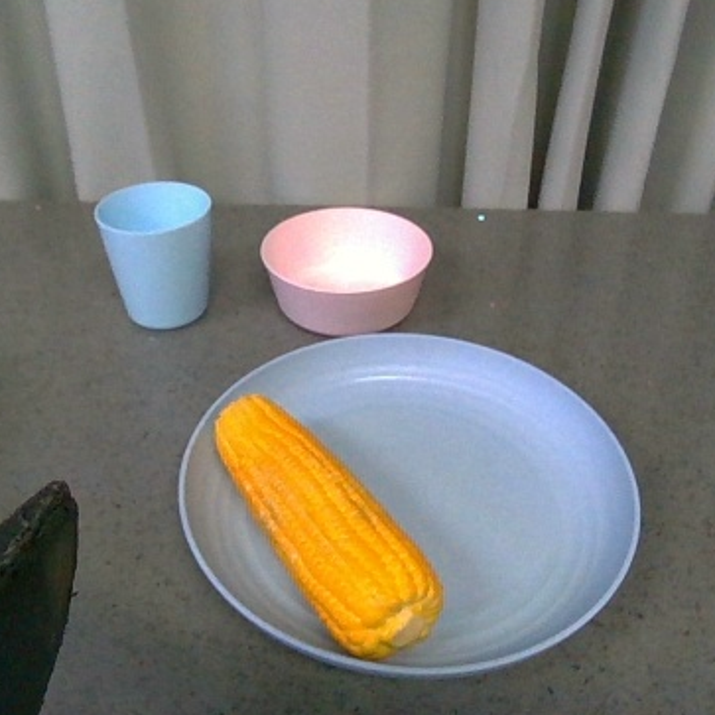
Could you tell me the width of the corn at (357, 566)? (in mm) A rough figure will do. I'd estimate 48 millimeters.
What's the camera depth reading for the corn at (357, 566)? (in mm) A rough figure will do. Somewhere near 320 millimeters.
